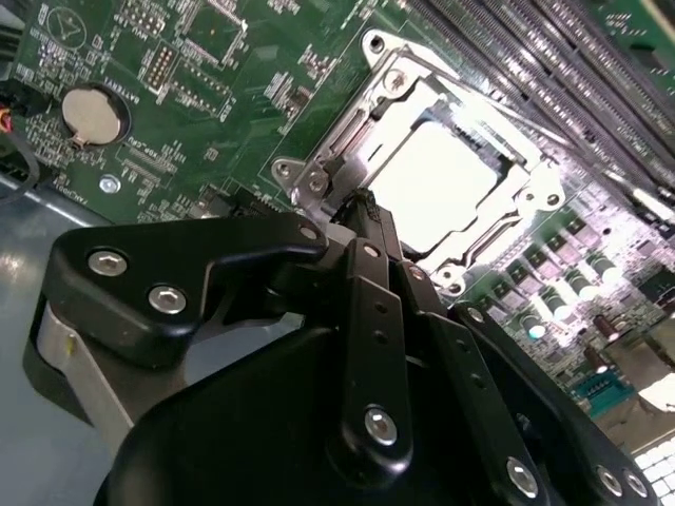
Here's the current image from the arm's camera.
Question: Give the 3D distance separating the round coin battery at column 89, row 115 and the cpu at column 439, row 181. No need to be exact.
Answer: 13 cm

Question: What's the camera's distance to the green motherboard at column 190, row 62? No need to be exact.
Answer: 14 cm

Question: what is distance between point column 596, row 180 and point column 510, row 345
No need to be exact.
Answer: 10 cm

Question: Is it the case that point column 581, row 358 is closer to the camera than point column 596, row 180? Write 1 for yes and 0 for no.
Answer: 0

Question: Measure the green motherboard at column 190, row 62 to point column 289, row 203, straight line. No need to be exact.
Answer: 6 cm

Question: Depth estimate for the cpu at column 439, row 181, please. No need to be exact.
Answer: 16 cm

